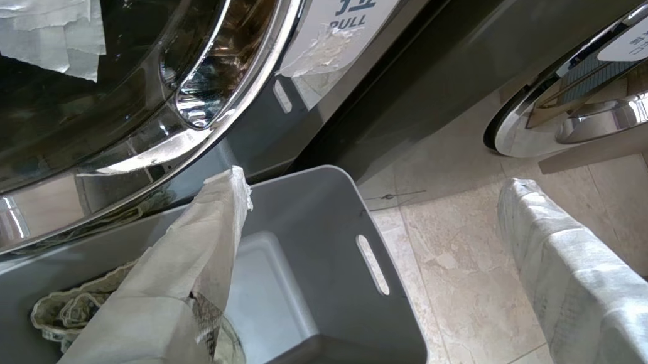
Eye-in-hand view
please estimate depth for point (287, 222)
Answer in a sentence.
The camera sees point (287, 222) at a depth of 604 mm.

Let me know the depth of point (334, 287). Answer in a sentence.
The distance between the lens and point (334, 287) is 560 mm.

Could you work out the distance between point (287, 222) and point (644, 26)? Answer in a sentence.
A string stretched from point (287, 222) to point (644, 26) would measure 459 mm.

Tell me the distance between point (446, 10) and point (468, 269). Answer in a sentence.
The 3D distance between point (446, 10) and point (468, 269) comes to 662 mm.

